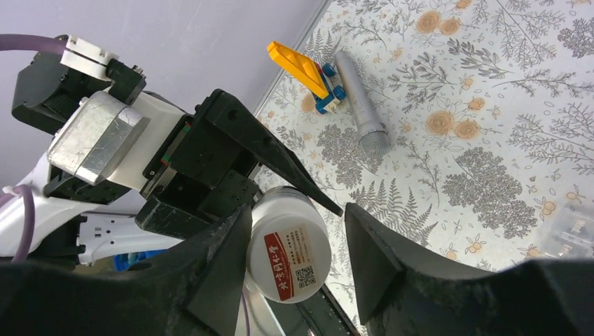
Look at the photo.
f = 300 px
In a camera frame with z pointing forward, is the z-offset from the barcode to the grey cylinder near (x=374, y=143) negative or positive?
Positive.
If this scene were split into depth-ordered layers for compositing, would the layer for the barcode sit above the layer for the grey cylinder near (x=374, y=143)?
Yes.
